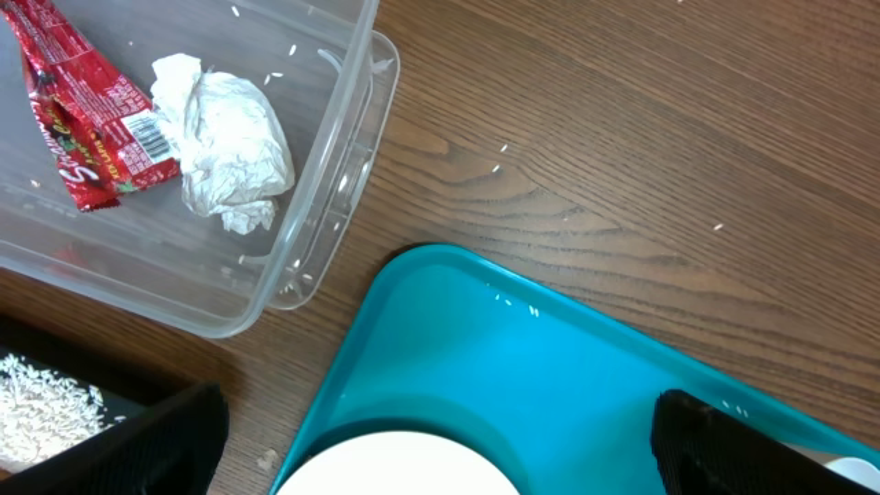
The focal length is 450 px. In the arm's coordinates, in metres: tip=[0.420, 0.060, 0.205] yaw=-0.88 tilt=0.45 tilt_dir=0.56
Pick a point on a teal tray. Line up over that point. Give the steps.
Teal tray: at (481, 362)
Where the gripper would land: (420, 294)
Gap right in the picture: about 0.042 m
Gap up in the picture: about -0.046 m
Picture right, in the arm's axes = (cos(yaw), sin(yaw)) = (cos(-0.88), sin(-0.88)) = (0.637, -0.771)
Picture up, in the arm's axes = (-sin(yaw), cos(yaw)) = (0.771, 0.637)
Move = gap right * picture right + gap up * picture up = 0.042 * (0.637, -0.771) + (-0.046) * (0.771, 0.637) = (-0.009, -0.062) m
New position = tip + move = (0.420, 0.060) + (-0.009, -0.062) = (0.411, -0.002) m
Length of the move = sqrt((-0.009)^2 + (-0.062)^2) = 0.063 m
Lined up before moving (within 0.02 m)? 0.063 >= 0.02, so no
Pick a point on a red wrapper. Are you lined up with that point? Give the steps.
Red wrapper: at (92, 110)
Where the gripper would land: (420, 294)
Gap right in the picture: about -0.179 m
Gap up in the picture: about 0.104 m
Picture right, in the arm's axes = (cos(yaw), sin(yaw)) = (cos(-0.88), sin(-0.88)) = (0.637, -0.771)
Picture up, in the arm's axes = (-sin(yaw), cos(yaw)) = (0.771, 0.637)
Move = gap right * picture right + gap up * picture up = -0.179 * (0.637, -0.771) + 0.104 * (0.771, 0.637) = (-0.034, 0.204) m
New position = tip + move = (0.420, 0.060) + (-0.034, 0.204) = (0.386, 0.264) m
Length of the move = sqrt((-0.034)^2 + 0.204^2) = 0.207 m
Lined up (within 0.02 m)? 0.207 >= 0.02, so no
